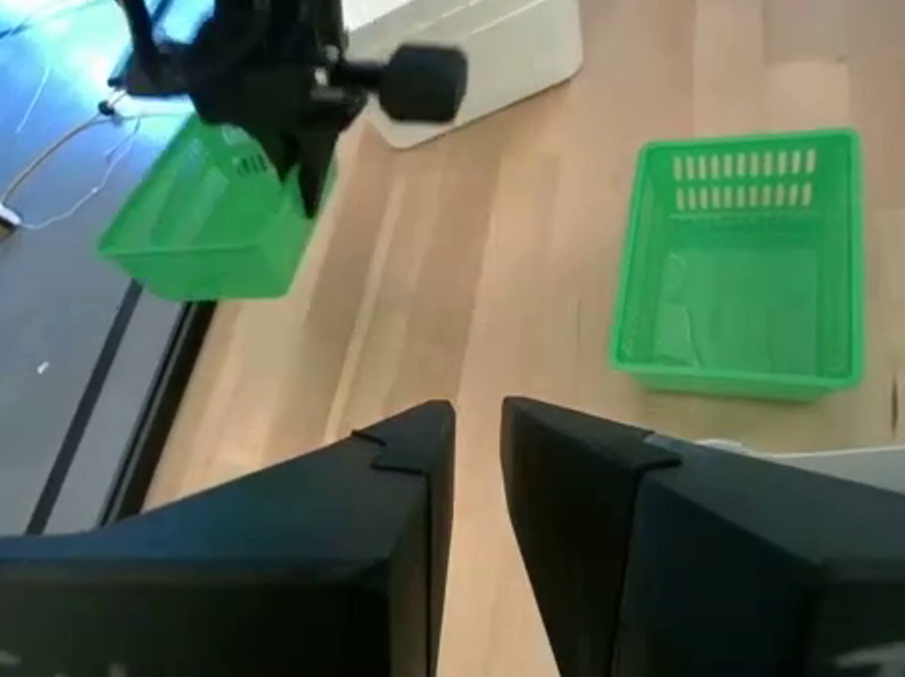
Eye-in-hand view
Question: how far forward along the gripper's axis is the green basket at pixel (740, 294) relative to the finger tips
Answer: 246 mm

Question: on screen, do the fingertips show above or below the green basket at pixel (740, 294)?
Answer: below

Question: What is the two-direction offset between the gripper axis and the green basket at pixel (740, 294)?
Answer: right by 172 mm / down by 52 mm

